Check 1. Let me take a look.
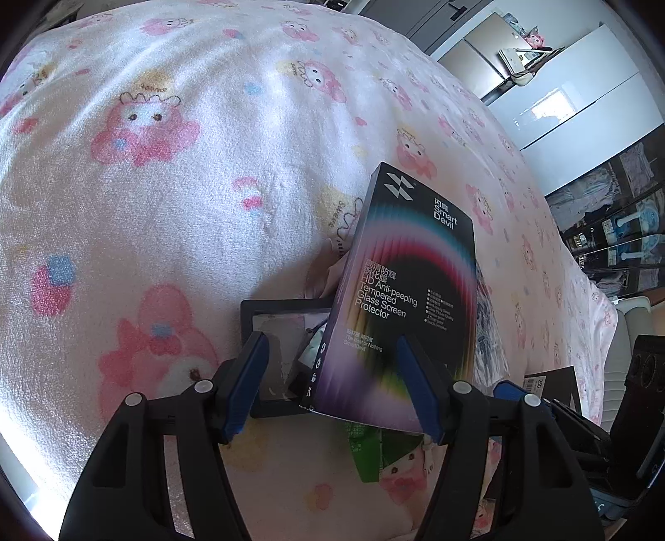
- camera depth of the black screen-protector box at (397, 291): 5.4 inches
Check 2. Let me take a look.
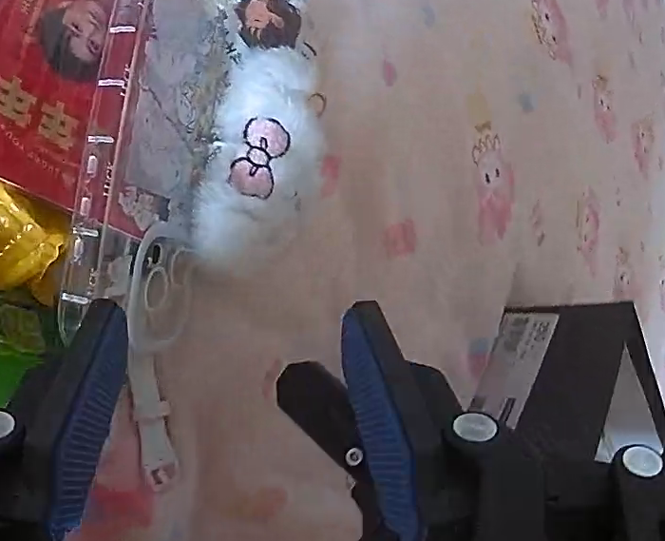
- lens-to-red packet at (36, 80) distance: 6.2 inches
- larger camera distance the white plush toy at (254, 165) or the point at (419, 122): The point at (419, 122)
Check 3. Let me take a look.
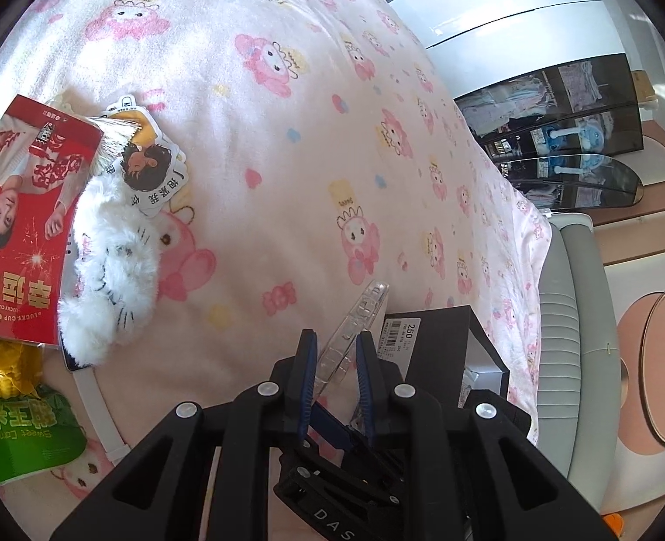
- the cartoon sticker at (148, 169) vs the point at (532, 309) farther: The point at (532, 309)
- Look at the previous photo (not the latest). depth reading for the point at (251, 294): 10.4 inches
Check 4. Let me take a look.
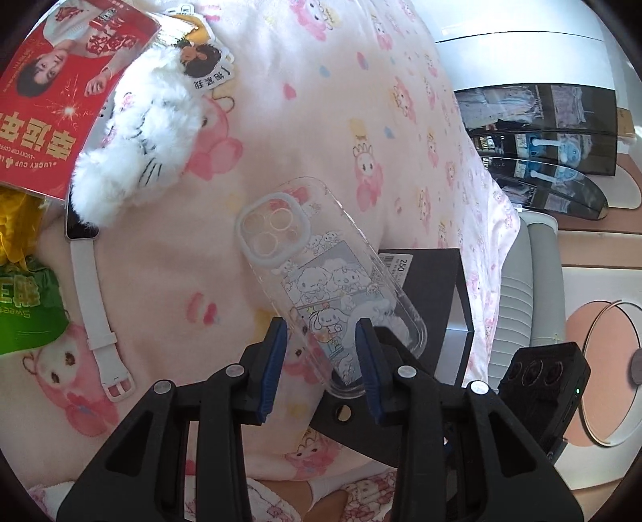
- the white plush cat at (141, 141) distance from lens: 3.1 inches
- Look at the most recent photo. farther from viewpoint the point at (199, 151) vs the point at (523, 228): The point at (523, 228)
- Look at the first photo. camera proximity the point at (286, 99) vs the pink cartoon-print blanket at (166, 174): The pink cartoon-print blanket at (166, 174)
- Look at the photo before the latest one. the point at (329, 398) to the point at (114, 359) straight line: 7.2 inches
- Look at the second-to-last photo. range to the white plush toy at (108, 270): 3.7 inches
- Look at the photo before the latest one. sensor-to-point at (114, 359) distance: 4.5 inches
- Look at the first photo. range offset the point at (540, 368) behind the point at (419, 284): 9.1 inches
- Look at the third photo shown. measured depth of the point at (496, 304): 25.1 inches
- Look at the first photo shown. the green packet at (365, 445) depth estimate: 5.0 inches
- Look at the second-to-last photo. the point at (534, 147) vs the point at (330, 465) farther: The point at (534, 147)
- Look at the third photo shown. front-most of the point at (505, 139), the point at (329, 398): The point at (329, 398)
